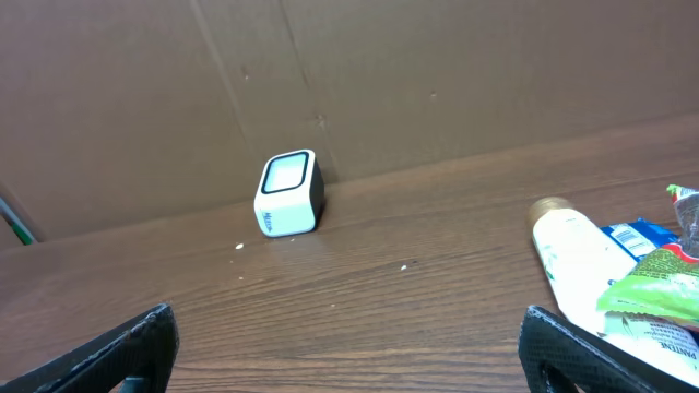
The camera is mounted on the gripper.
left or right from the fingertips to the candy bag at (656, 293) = right
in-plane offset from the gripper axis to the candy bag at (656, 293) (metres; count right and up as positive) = (0.192, -0.075)
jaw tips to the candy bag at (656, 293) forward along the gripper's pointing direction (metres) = 0.102
